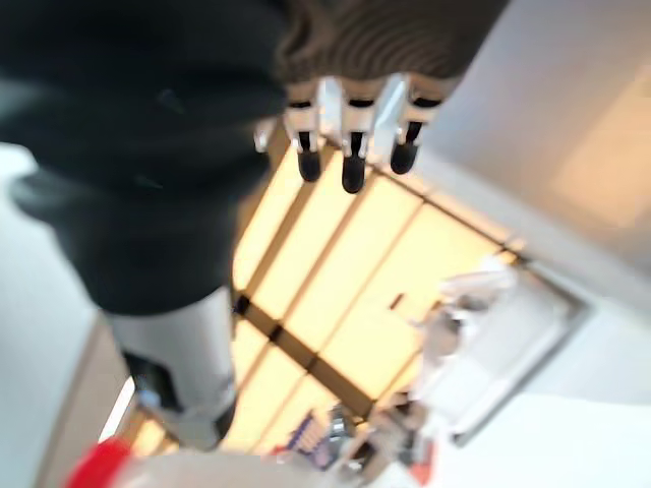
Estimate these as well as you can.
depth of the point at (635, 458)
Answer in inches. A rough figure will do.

10

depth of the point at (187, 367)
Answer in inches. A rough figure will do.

3

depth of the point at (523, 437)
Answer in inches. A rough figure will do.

16

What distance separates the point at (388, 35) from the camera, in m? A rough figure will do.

0.07

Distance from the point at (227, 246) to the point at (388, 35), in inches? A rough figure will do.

2

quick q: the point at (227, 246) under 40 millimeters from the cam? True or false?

False

